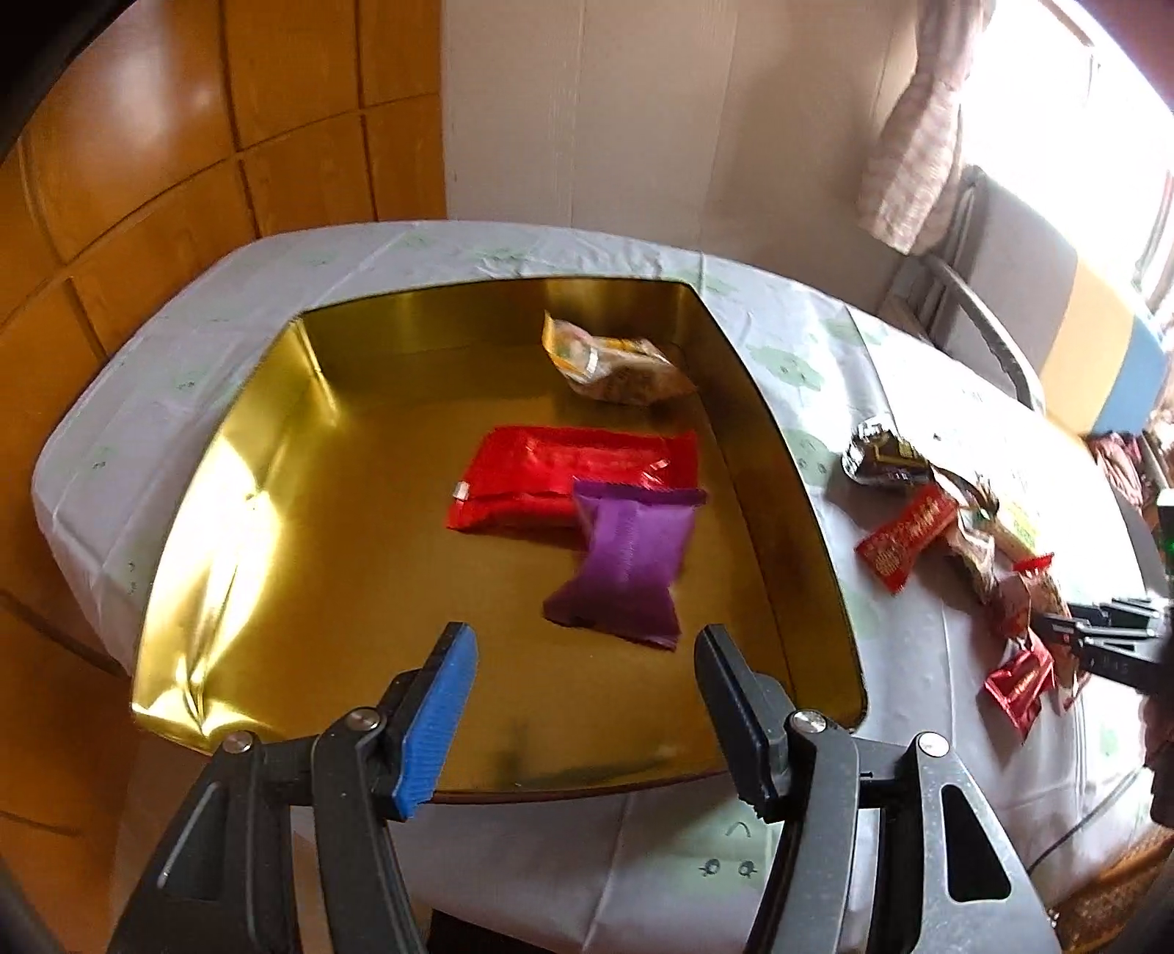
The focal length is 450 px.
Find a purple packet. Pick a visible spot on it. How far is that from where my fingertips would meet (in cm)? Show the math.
Where the fingertips would meet: pixel (583, 628), depth ≈ 13.1 cm
Purple packet: pixel (637, 531), depth ≈ 17.7 cm
Ahead = object depth - fingertip depth = 17.7 - 13.1 = 4.6 cm
Right of the fingertips ≈ 2.1 cm
Down from the fingertips ≈ -2.7 cm
Straight-line distance = √(ahead² + right² + down²) = √(4.6² + 2.1² + (-2.7)²) = 5.7 cm
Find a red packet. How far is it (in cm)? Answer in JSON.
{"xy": [890, 551], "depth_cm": 20.6}
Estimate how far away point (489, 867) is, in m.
0.12
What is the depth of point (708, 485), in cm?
22.9
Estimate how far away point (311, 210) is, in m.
0.67
